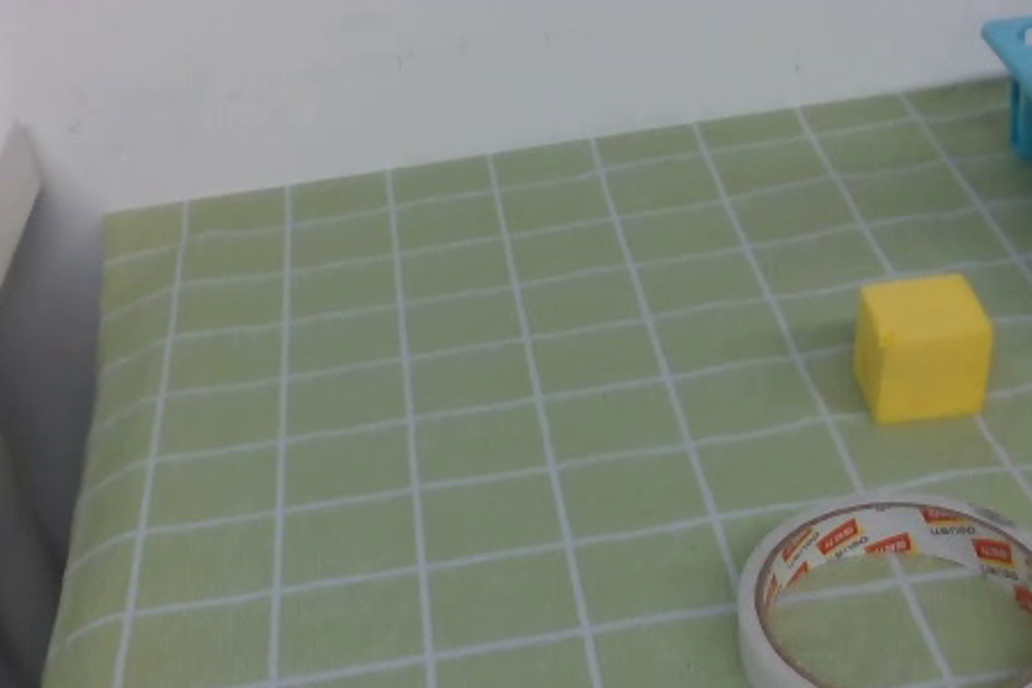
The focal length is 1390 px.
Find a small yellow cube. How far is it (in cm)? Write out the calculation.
Location: (923, 342)
Opposite edges: (915, 279), (931, 418)
Size in pixels = sqrt((931 - 915)^2 + (418 - 279)^2) = 140 px
True size: about 5.1 cm
Depth = focal length * true size / size in pixels = 1390 * 5.1 / 140 = 50.6 cm
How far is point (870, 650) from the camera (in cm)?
42.8
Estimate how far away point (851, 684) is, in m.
0.418
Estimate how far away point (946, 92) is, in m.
0.711
